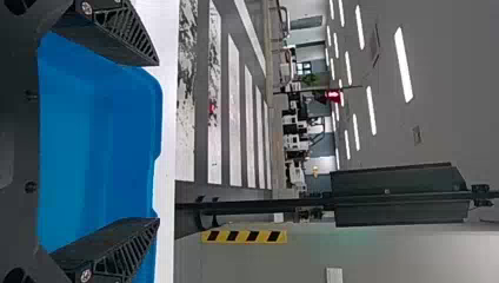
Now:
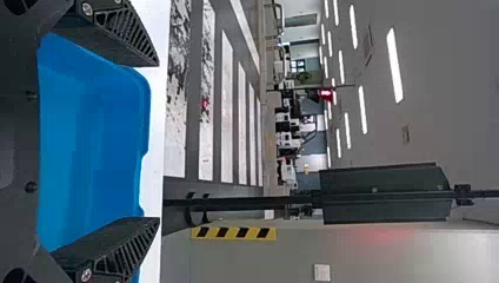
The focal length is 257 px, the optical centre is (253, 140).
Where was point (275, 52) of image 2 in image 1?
[281, 55]
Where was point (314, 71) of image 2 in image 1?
[321, 73]
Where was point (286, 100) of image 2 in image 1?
[293, 103]
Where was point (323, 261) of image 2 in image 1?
[334, 264]
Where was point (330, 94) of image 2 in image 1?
[337, 96]
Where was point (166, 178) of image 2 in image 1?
[177, 182]
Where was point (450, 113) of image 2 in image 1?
[462, 112]
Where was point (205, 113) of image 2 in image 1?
[213, 117]
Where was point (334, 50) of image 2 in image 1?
[341, 51]
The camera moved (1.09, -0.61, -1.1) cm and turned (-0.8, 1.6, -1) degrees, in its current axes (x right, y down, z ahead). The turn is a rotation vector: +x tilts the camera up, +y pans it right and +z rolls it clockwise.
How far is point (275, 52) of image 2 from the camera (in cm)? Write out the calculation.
Match in image 1: (281, 55)
Lens distortion: small
Without the rotation = (281, 55) rotated by (0.8, -1.6, 1) degrees = (275, 52)
Disparity in x = 275 - 275 = 0 px, too small to triangulate
Estimated depth ~ 609.6 cm
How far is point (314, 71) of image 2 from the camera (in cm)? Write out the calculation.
Match in image 1: (321, 73)
Lens distortion: small
Without the rotation = (321, 73) rotated by (0.8, -1.6, 1) degrees = (315, 71)
Disparity in x = 315 - 314 = 1 px, too small to triangulate
Estimated depth ~ 623.4 cm
